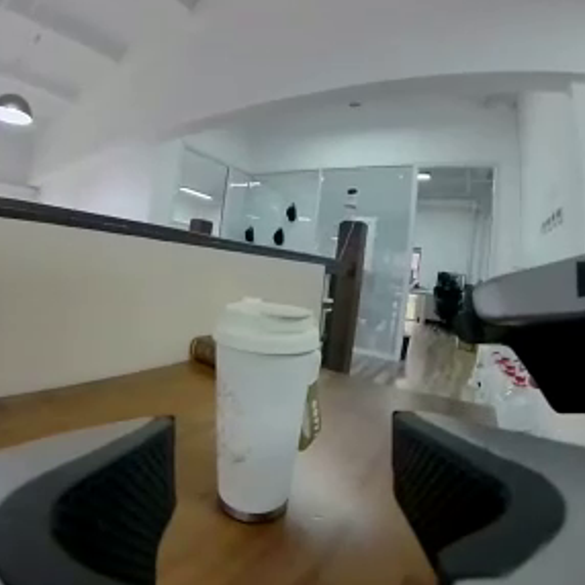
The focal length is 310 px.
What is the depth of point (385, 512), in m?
0.250
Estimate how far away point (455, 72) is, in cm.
147.6
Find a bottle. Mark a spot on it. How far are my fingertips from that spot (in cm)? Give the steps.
Where the fingertips would meet: pixel (319, 411), depth ≈ 11.0 cm
Bottle: pixel (260, 416), depth ≈ 22.1 cm
Ahead = object depth - fingertip depth = 22.1 - 11.0 = 11.1 cm
Right of the fingertips ≈ -3.6 cm
Down from the fingertips ≈ 5.9 cm
Straight-line distance = √(ahead² + right² + down²) = √(11.1² + (-3.6)² + 5.9²) = 13.1 cm
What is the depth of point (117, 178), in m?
3.238
